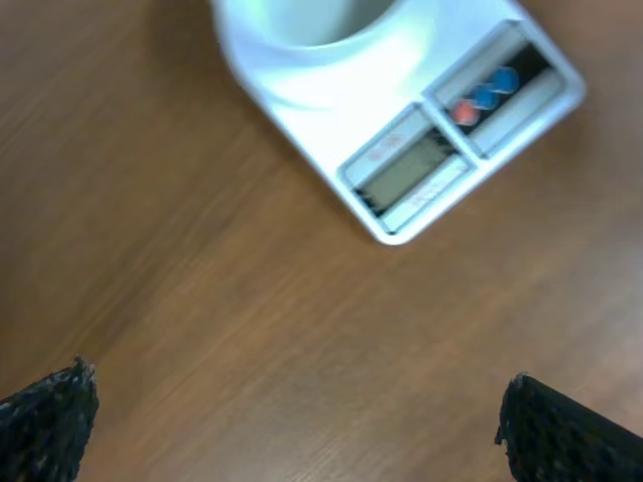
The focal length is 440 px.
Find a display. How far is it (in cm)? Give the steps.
Location: (383, 189)
Endpoints: (369, 202), (445, 139)
Size in pixels = √((445 - 369)² + (202 - 139)²) = 99 px
Physical size ≈ 6.1 cm
Depth = focal length × physical size / size in pixels = 440 × 6.1 / 99 = 27.1 cm
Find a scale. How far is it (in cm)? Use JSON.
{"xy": [407, 105], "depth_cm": 27.2}
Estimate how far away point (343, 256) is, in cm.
30.0
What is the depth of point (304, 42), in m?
0.27
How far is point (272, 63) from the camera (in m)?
0.27
